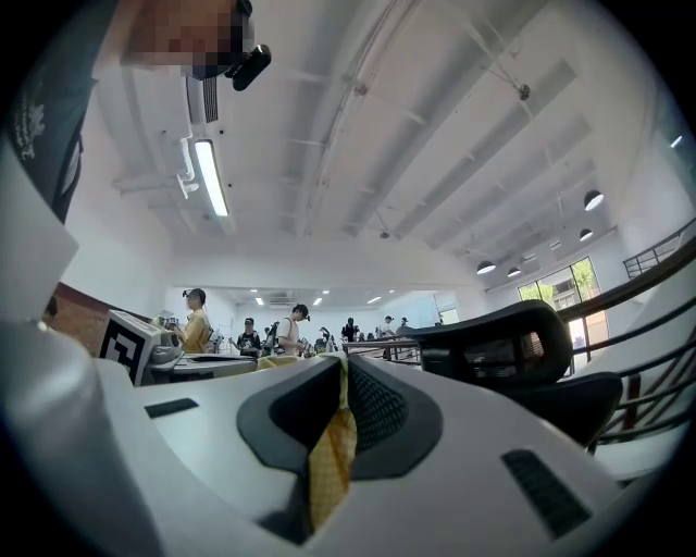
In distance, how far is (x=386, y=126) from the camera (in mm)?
1913

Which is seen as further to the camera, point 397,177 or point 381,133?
point 397,177

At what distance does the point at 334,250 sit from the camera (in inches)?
159.82

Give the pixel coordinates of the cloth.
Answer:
(333, 458)

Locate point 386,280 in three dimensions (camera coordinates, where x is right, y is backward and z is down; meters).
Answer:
(1.056, -4.374, 0.139)

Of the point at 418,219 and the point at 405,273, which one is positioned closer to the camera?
the point at 418,219

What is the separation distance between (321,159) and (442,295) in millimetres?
5862

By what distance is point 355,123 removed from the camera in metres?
1.829

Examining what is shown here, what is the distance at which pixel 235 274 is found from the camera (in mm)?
3122

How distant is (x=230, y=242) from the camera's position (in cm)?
323.0

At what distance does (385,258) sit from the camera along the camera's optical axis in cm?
454.7

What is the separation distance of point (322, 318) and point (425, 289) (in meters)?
3.687

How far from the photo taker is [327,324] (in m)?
5.684

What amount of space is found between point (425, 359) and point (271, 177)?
3.093 metres

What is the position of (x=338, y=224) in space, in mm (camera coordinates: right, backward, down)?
(-222, -3976, -1255)

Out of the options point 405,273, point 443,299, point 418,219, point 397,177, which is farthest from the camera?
point 443,299

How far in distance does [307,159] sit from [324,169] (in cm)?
30.1

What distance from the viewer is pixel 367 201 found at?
338.9 centimetres
